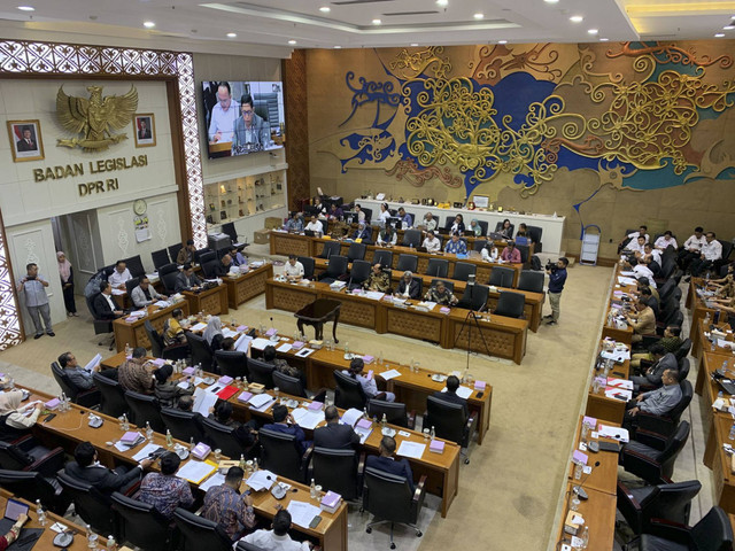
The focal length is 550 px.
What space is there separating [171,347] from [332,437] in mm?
4238

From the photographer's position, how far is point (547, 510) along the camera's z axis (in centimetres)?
644

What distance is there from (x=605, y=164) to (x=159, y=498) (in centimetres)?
1393

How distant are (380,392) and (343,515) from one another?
8.46ft

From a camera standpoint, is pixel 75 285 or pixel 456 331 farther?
pixel 75 285

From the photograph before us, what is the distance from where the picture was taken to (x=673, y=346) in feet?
27.5

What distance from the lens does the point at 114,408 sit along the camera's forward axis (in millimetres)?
7570

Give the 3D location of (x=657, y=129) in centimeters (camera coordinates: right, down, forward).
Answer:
(751, -379, 1422)

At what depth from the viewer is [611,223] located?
50.3ft

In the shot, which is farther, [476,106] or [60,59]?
[476,106]

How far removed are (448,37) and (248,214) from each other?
863 centimetres

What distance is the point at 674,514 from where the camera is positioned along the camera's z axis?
542 centimetres

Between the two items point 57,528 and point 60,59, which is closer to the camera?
point 57,528

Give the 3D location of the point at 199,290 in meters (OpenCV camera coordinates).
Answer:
(-3.47, 0.32, 11.32)

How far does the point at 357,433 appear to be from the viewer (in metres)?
6.50

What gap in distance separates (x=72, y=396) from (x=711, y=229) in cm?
1498

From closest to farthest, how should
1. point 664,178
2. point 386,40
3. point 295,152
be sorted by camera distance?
point 386,40 → point 664,178 → point 295,152

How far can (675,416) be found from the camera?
6895 millimetres

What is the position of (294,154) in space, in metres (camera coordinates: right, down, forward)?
(-2.47, -4.10, 18.59)

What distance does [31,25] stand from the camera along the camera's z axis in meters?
10.1

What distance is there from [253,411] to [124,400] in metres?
1.82

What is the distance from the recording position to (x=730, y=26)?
10094mm

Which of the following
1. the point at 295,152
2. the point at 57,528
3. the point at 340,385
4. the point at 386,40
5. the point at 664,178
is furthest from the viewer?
the point at 295,152
